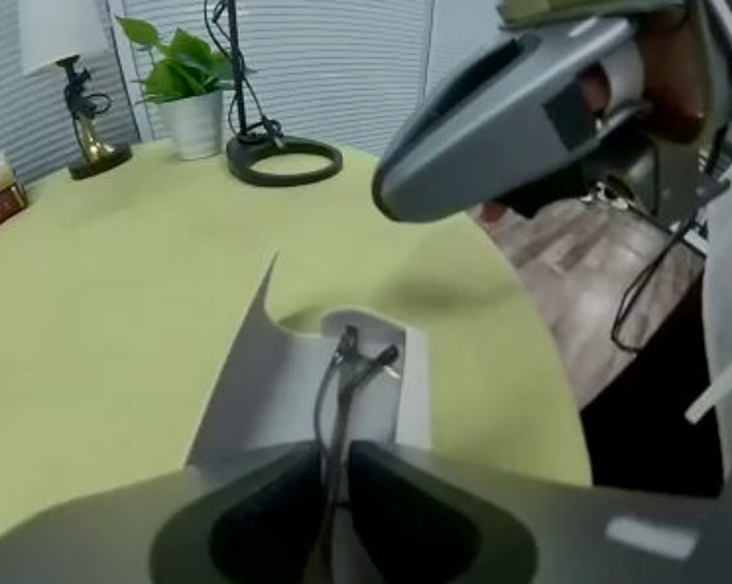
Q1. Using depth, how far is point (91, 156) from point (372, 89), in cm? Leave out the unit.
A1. 96.7

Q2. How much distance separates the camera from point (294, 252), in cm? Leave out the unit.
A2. 23.3

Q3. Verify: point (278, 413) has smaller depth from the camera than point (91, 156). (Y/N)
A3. Y

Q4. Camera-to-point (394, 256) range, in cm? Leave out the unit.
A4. 23.7

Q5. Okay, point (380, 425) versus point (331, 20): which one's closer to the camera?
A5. point (380, 425)

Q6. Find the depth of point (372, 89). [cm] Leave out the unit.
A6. 100.0

